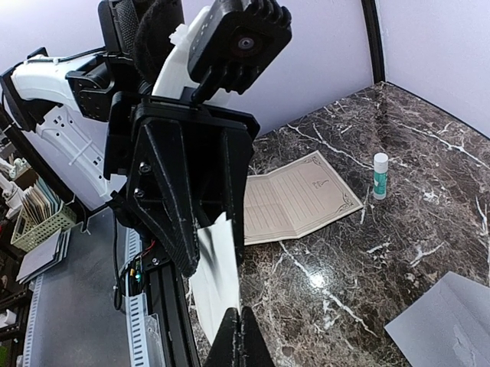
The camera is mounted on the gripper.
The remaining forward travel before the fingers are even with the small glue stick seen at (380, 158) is 28.5 cm.
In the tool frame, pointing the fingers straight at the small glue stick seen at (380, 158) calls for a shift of 21.9 cm right and 3.4 cm down.
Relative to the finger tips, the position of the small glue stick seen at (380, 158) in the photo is higher.
